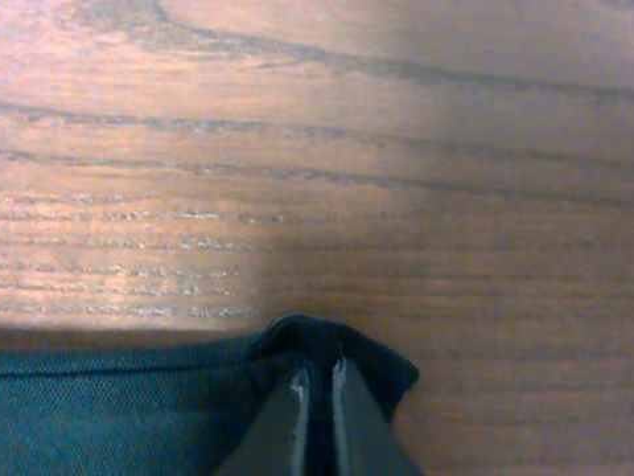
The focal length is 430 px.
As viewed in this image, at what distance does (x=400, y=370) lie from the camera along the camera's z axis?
99 millimetres

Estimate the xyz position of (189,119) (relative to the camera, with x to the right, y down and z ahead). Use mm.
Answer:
(-34, -31, 114)

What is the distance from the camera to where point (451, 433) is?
98mm

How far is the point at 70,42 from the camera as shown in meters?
0.12

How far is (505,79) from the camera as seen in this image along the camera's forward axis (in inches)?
4.38

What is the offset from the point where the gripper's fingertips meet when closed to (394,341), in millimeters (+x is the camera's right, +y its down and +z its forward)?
(18, -10, 7)

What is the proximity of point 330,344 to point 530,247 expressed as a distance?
54 mm

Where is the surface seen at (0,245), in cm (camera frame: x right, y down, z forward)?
(-8.1, 0.2, 11.0)

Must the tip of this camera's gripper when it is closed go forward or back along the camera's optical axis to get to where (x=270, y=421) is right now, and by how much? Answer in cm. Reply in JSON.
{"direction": "back", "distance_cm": 2.8}

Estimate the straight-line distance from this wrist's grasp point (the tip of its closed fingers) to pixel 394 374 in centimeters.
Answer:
1.8

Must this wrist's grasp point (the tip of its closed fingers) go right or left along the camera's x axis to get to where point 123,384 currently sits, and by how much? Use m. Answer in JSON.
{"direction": "left", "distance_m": 0.046}

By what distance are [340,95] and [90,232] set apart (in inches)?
2.89

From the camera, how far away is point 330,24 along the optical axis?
0.12 m

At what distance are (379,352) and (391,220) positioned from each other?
32 mm

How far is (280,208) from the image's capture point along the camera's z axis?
108mm

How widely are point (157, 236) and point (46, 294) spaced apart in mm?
31

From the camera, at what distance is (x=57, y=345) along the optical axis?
0.10 metres

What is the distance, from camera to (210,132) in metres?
0.11

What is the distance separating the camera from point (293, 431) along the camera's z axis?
0.07 metres

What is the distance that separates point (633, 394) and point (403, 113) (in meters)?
0.09

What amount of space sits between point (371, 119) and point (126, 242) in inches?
2.77

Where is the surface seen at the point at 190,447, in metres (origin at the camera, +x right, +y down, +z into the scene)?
(-0.029, 0.049, 0.100)
